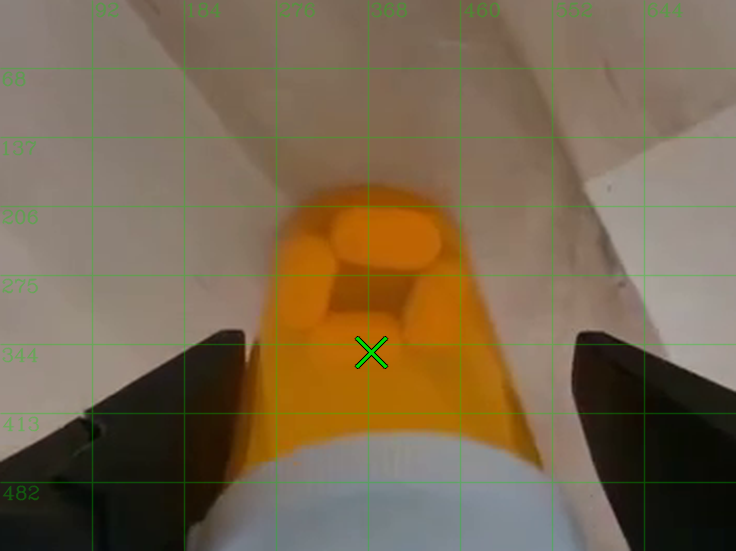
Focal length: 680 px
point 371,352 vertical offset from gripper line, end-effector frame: 0.9 centimeters up.
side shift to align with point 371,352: 0.8 centimeters left.
